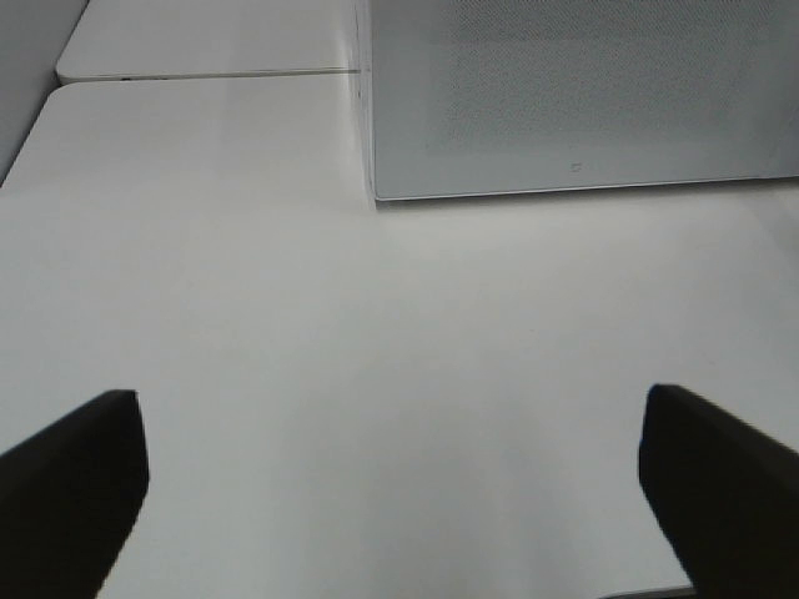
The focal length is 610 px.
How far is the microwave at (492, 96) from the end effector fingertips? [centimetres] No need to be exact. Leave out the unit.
35
